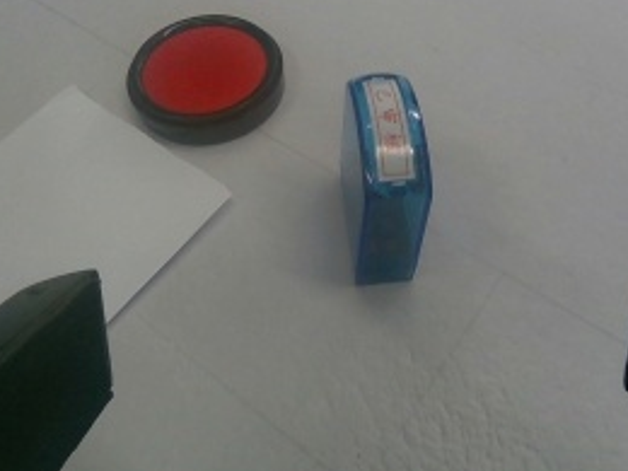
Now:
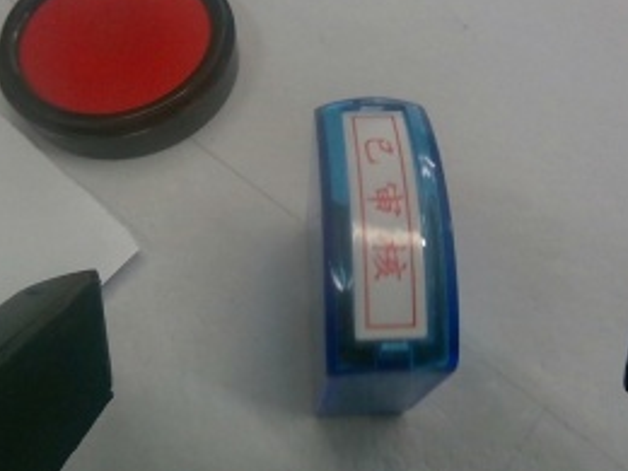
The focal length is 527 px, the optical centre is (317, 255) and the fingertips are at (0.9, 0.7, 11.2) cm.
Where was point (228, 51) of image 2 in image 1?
[279, 73]
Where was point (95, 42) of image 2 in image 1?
[192, 70]
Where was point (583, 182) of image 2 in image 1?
[521, 139]
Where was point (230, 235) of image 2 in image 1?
[289, 185]
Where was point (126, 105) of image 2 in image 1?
[215, 107]
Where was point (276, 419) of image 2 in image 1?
[329, 288]
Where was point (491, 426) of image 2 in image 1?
[469, 285]
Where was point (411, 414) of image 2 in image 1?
[417, 280]
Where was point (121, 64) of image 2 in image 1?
[210, 83]
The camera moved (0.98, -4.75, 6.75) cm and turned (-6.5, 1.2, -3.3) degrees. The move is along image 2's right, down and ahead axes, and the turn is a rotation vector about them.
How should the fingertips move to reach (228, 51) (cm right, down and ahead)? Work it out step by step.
Match in image 1: (279, 73)
Lens distortion: small
Corrected for the turn = (279, 73) rotated by (6.5, -1.2, 3.3) degrees = (279, 0)
Shift in x = 279 - 228 = 51 px
Pixels from centre = 279 - 317 = -38 px
Depth = (focal length × move right - pixels from centre × move ahead) / shift = (527 × 0.98 - (-38) × 6.75) / 51 = (516.46 - (-256.5)) / 51 = 772.96 / 51 = 15.2 cm
Right of the camera = (x - centre x) × depth / focal length = (228 - 317) × 15.2 / 527 = -2.6 cm
Down from the camera = (y - centre y) × depth / focal length = (51 - 255) × 15.2 / 527 = -5.9 cm
Offset = (right, down, depth) - fingertips = (-2.6, -5.9, 15.2) - (0.9, 0.7, 11.2) = (-3.5, -6.6, 4.0) cm
Between the fingers? no
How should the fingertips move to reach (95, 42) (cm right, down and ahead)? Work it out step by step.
Match in image 1: (192, 70)
Lens distortion: small
Corrected for the turn = (192, 70) rotated by (6.5, -1.2, 3.3) degrees = (187, -9)
Shift in x = 187 - 95 = 92 px
Pixels from centre = 187 - 317 = -130 px
Depth = (focal length × move right - pixels from centre × move ahead) / shift = (527 × 0.98 - (-130) × 6.75) / 92 = (516.46 - (-877.5)) / 92 = 1393.96 / 92 = 15.2 cm
Right of the camera = (x - centre x) × depth / focal length = (95 - 317) × 15.2 / 527 = -6.4 cm
Down from the camera = (y - centre y) × depth / focal length = (42 - 255) × 15.2 / 527 = -6.1 cm
Offset = (right, down, depth) - fingertips = (-6.4, -6.1, 15.2) - (0.9, 0.7, 11.2) = (-7.3, -6.8, 4.0) cm
Between the fingers? no
